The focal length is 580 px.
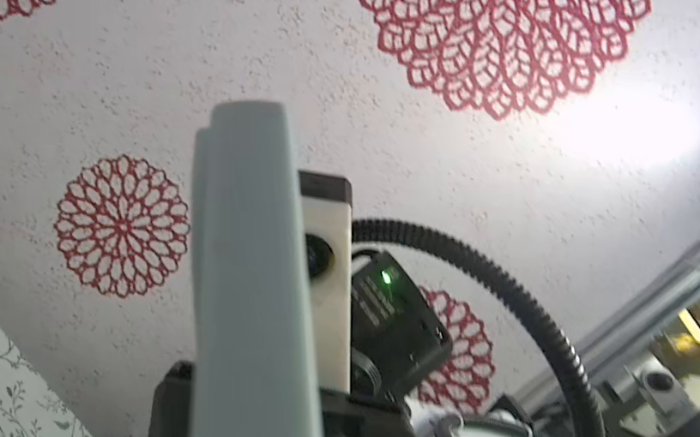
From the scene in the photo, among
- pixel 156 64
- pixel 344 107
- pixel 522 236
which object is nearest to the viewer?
pixel 156 64

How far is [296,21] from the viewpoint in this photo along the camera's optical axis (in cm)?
70.2

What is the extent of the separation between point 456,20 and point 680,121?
1.100ft

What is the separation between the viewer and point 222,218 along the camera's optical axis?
7.1 centimetres

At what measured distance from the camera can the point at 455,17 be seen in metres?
0.750

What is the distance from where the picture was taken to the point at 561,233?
0.842 m

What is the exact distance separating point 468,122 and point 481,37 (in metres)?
0.105

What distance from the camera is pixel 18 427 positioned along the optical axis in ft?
1.834

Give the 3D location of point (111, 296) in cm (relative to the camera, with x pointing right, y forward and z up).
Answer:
(-30.7, 71.1, -9.2)

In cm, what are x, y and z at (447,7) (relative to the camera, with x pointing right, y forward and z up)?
(11.9, 74.5, 25.6)

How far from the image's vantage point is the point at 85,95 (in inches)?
26.01

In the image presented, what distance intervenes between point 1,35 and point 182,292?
0.375 metres

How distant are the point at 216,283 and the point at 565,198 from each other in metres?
0.823

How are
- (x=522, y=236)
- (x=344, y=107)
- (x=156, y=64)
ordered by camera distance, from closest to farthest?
(x=156, y=64) → (x=344, y=107) → (x=522, y=236)

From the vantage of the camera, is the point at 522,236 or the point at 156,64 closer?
the point at 156,64

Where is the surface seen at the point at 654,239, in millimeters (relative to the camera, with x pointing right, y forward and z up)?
(400, 873, -19)

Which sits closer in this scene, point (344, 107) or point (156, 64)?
point (156, 64)

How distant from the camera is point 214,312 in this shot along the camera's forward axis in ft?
0.215

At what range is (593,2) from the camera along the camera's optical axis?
2.592 ft

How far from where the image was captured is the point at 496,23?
0.765m

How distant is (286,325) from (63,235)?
2.344ft

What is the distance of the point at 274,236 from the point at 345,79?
0.684 m
